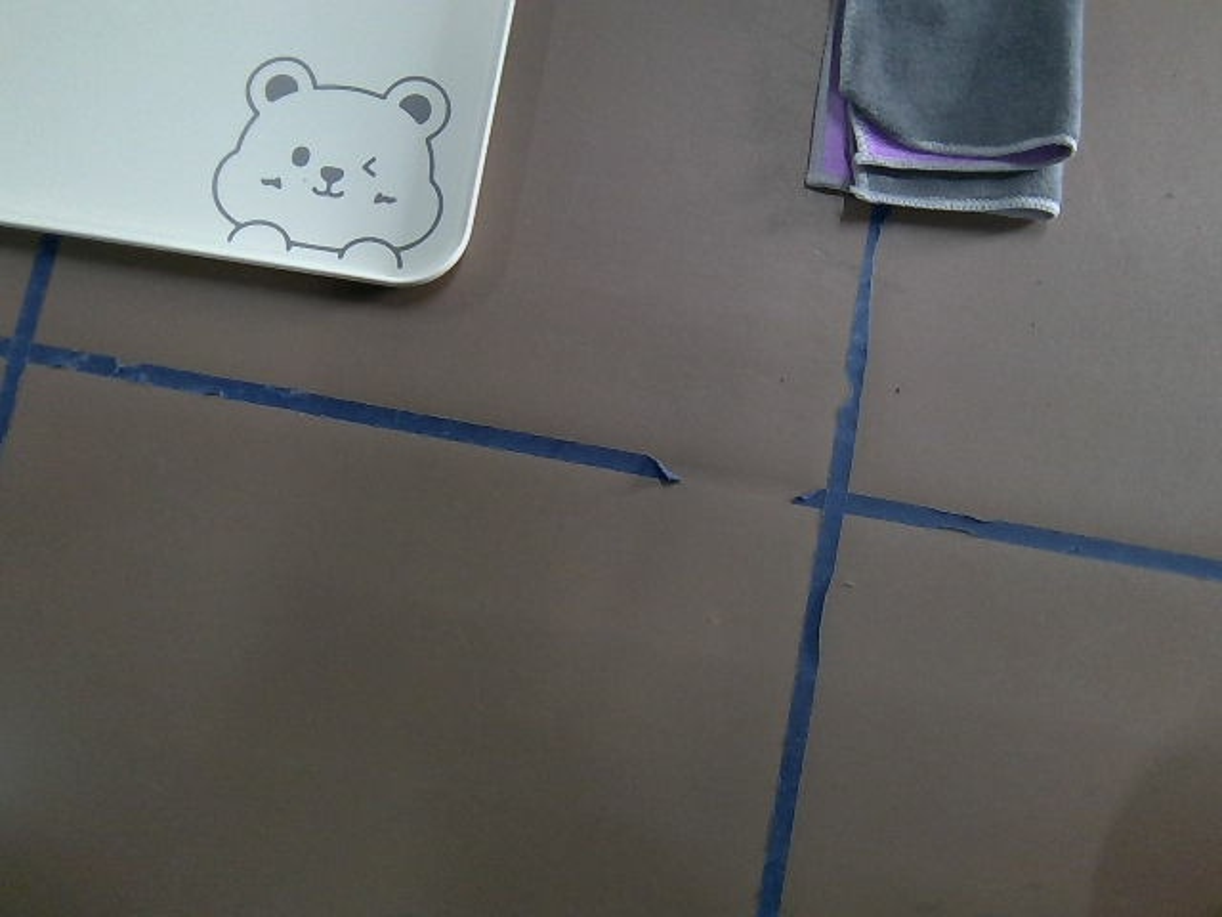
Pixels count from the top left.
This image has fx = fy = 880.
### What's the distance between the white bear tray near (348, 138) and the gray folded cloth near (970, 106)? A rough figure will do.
304mm

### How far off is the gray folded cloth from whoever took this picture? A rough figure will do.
426mm

